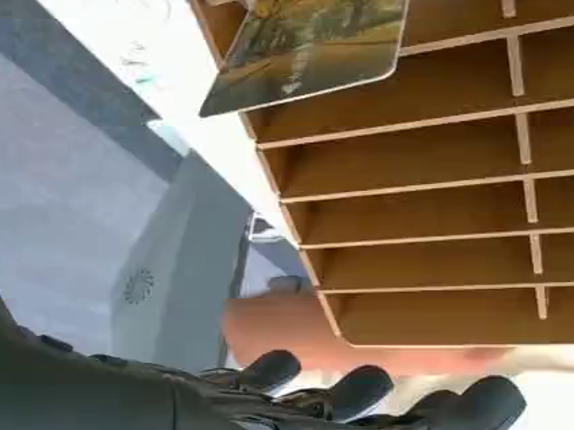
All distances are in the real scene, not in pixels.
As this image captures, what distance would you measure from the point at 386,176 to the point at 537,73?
0.215 ft

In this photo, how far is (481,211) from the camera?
224mm

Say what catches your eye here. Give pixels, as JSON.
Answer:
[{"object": "picture card", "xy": [313, 30]}, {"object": "white card sensor", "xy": [128, 16]}]

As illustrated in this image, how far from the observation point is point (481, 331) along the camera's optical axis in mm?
249

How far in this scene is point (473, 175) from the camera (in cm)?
20.6

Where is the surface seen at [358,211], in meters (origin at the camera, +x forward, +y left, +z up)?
(0.251, -0.031, 0.001)

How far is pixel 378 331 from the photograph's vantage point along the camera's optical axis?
27.3 centimetres

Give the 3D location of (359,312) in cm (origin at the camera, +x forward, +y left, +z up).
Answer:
(28.1, -3.6, -4.8)

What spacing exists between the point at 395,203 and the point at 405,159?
0.026 meters

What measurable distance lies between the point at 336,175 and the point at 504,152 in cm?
6.6

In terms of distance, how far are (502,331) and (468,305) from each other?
1.9 cm

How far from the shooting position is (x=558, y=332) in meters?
0.234

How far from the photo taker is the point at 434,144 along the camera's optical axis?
222mm

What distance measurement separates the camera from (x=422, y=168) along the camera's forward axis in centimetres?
21.8

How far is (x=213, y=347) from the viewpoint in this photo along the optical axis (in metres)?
1.440
